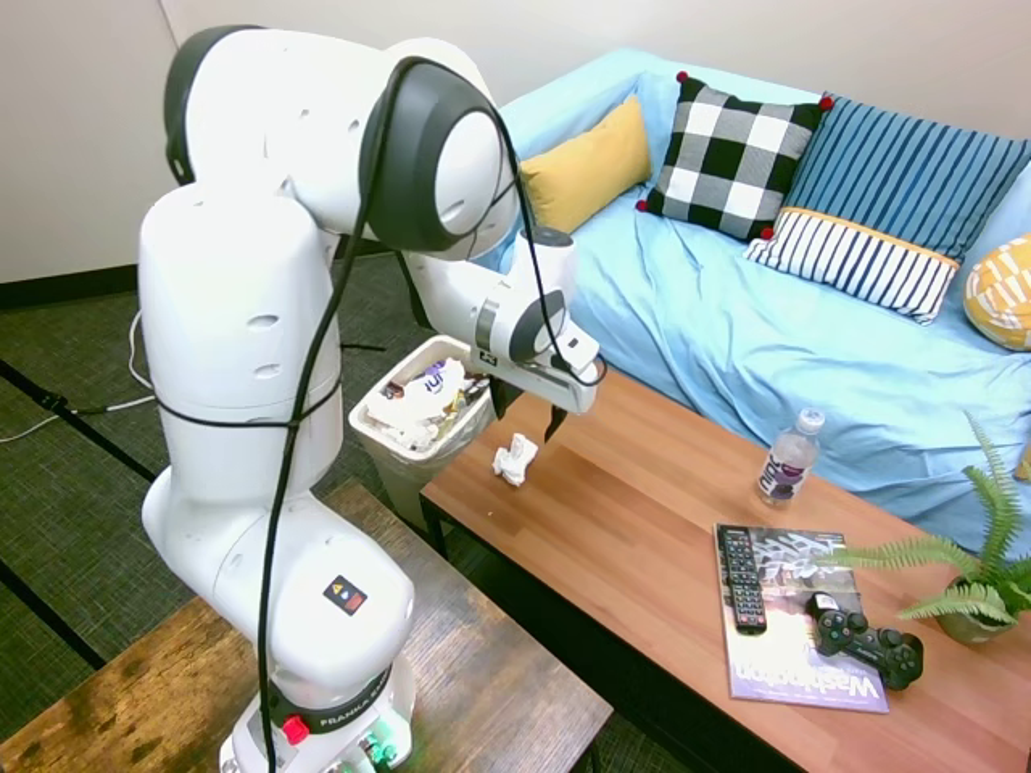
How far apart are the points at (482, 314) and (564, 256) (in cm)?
12.9
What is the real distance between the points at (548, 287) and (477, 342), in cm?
10.9
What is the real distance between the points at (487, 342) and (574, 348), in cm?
15.5
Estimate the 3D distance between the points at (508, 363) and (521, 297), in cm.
20.8
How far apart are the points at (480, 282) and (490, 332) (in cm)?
6.3
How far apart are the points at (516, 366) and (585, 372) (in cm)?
11.0
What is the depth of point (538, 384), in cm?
91.7
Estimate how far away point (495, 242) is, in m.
0.57
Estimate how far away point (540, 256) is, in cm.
75.9
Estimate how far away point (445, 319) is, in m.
0.77
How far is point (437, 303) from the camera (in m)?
0.76
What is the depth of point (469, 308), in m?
0.75
